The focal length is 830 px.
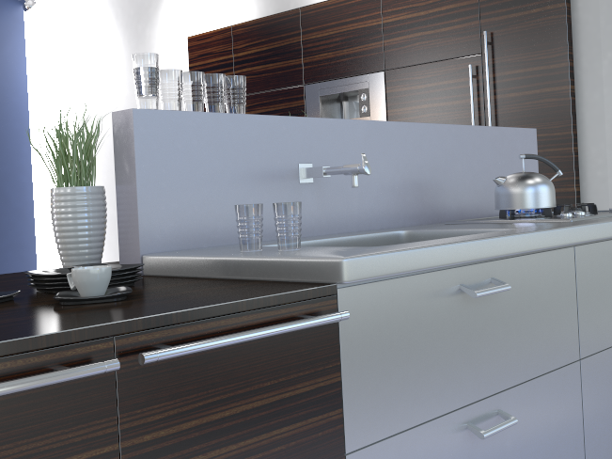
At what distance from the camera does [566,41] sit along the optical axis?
4.87 metres

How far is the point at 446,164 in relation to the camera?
3281 mm

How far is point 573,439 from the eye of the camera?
8.29 ft

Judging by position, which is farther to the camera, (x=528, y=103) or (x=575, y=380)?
(x=528, y=103)

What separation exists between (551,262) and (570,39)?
2.87m

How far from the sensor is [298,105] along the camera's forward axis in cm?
646

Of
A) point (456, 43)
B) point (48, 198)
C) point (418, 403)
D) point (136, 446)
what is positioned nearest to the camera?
point (136, 446)

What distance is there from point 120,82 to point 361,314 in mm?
6871

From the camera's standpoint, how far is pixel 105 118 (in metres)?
8.43

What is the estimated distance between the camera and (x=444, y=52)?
548 cm

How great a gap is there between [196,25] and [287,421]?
617 centimetres

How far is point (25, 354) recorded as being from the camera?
1.27m

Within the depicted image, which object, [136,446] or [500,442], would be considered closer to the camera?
[136,446]

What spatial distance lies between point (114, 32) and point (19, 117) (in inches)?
57.2

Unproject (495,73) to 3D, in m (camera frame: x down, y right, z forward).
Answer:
(-0.99, 1.21, 5.22)

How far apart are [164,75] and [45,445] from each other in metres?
1.30

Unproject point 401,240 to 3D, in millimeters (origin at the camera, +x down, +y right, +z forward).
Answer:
(37, 333, 2879)

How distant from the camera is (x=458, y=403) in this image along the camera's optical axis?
208 cm

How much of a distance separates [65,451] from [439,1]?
473cm

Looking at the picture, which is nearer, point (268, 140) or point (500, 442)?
point (500, 442)

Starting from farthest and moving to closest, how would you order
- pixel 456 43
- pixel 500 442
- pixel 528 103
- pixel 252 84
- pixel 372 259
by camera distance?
pixel 252 84, pixel 456 43, pixel 528 103, pixel 500 442, pixel 372 259

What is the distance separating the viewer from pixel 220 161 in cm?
245

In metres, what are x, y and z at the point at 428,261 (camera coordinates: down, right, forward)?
(0.07, 0.29, 1.96)
